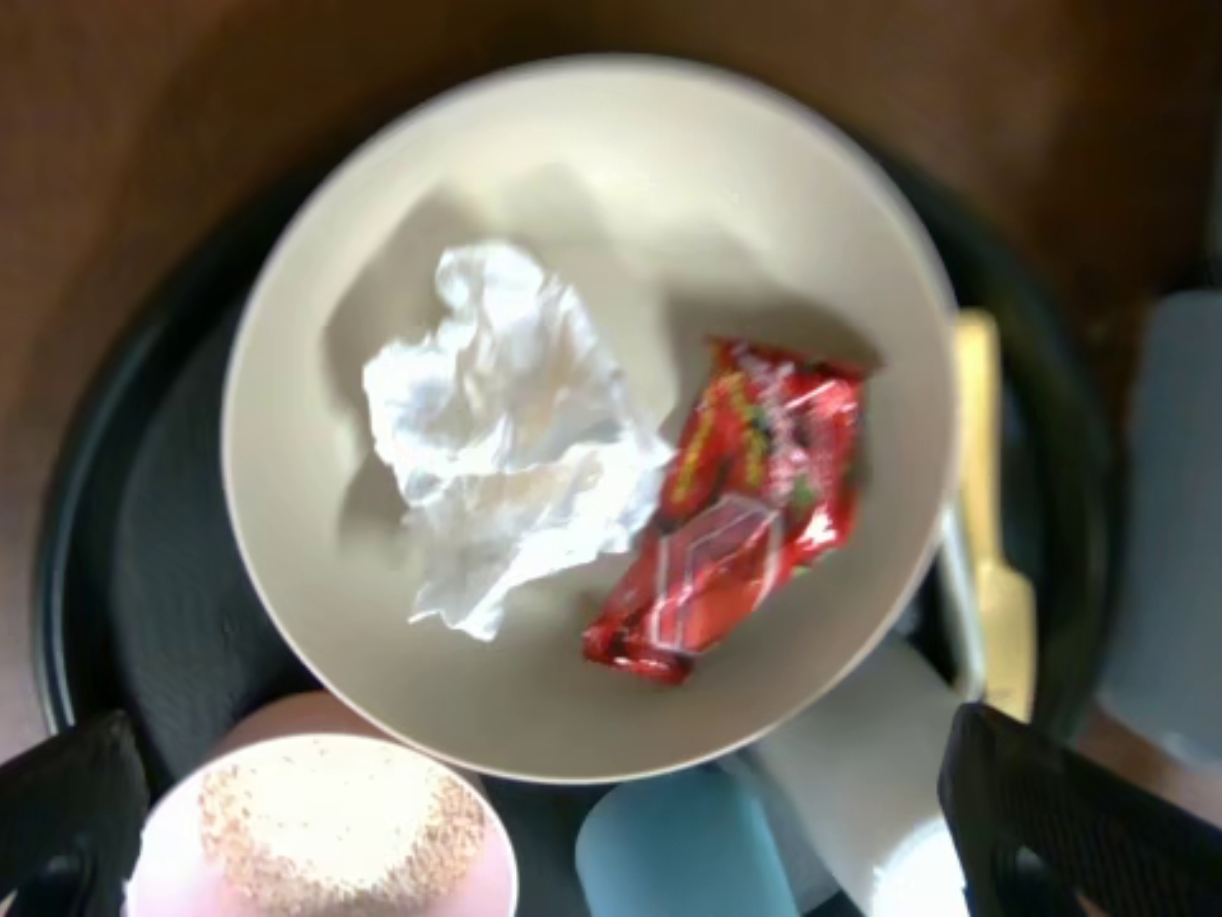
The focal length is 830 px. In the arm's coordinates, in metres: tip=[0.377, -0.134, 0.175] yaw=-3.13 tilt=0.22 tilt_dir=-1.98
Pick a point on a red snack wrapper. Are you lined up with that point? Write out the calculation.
Red snack wrapper: at (754, 513)
Going straight down, the gripper lands at: (497, 442)
Offset right in the picture ≈ 0.079 m
Offset up in the picture ≈ -0.022 m
Picture right, in the arm's axes = (cos(yaw), sin(yaw)) = (cos(-3.13), sin(-3.13)) = (-1.000, -0.012)
Picture up, in the arm's axes = (-sin(yaw), cos(yaw)) = (0.012, -1.000)
Move = offset right × picture right + offset up × picture up = 0.079 × (-1.000, -0.012) + (-0.022) × (0.012, -1.000) = (-0.079, 0.021) m
Target = tip + move = (0.377, -0.134) + (-0.079, 0.021) = (0.298, -0.113) m
Distance to move = √((-0.079)² + 0.021²) = 0.082 m
Lined up (within 0.02 m)? 0.082 ≥ 0.02, so no
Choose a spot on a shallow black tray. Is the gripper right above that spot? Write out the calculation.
Shallow black tray: at (166, 650)
Going straight down, the gripper lands at: (497, 442)
Offset right in the picture ≈ -0.113 m
Offset up in the picture ≈ -0.078 m
Picture right, in the arm's axes = (cos(yaw), sin(yaw)) = (cos(-3.13), sin(-3.13)) = (-1.000, -0.012)
Picture up, in the arm's axes = (-sin(yaw), cos(yaw)) = (0.012, -1.000)
Move = offset right × picture right + offset up × picture up = -0.113 × (-1.000, -0.012) + (-0.078) × (0.012, -1.000) = (0.112, 0.079) m
Target = tip + move = (0.377, -0.134) + (0.112, 0.079) = (0.489, -0.055) m
Distance to move = √(0.112² + 0.079²) = 0.137 m
Lined up (within 0.02 m)? 0.137 ≥ 0.02, so no
